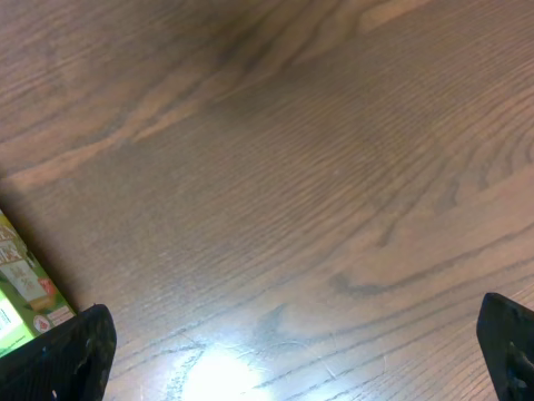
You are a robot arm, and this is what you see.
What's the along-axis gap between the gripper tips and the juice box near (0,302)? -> 4.4 inches
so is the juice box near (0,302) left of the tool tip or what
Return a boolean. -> true
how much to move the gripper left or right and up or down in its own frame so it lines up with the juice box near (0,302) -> 7.5 inches to the left, 3.5 inches down
